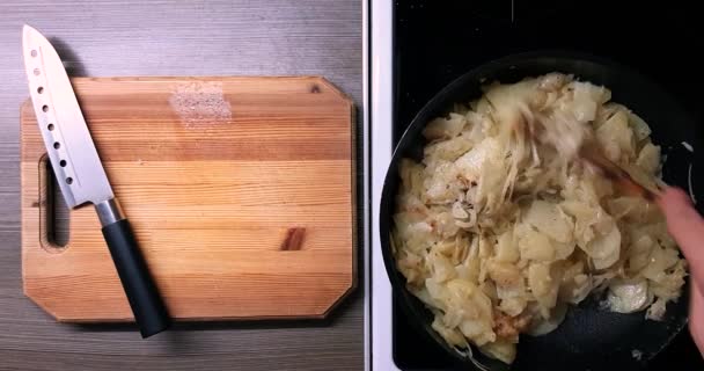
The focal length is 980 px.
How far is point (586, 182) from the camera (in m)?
0.779
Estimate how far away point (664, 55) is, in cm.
82.9
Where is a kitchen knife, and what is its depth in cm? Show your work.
Location: (87, 175)
Edges: (22, 31), (156, 331)
Apparent span = sqrt((156 - 22)^2 + (331 - 31)^2) = 329 px
Real span: about 29.5 cm
Distance from the camera = focal length * real span / apparent span = 980 * 29.5 / 329 = 87.9 cm
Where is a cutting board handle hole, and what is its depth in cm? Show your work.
Location: (53, 211)
Edges: (45, 157), (58, 251)
Apparent span = sqrt((58 - 45)^2 + (251 - 157)^2) = 95 px
Real span: about 8.8 cm
Distance from the camera = focal length * real span / apparent span = 980 * 8.8 / 95 = 90.8 cm
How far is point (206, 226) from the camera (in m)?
0.902
